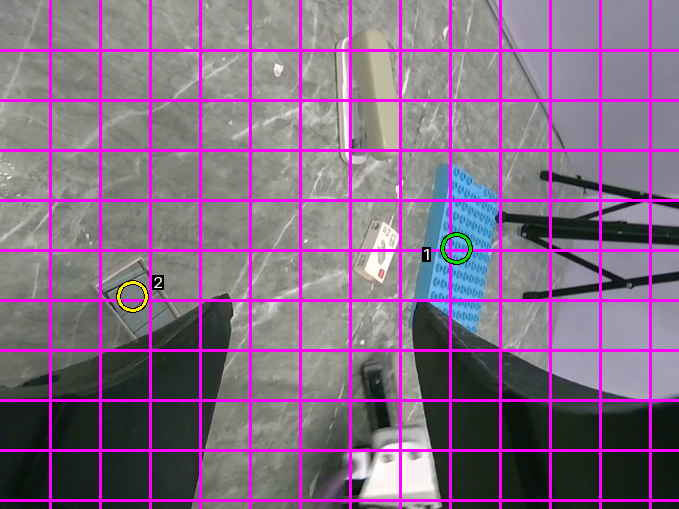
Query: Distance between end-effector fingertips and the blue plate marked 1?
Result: Around 14.5 inches to the blue plate marked 1.
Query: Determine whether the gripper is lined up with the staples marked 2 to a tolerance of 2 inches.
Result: no
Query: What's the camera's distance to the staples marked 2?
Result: Its depth is about 10.0 inches.
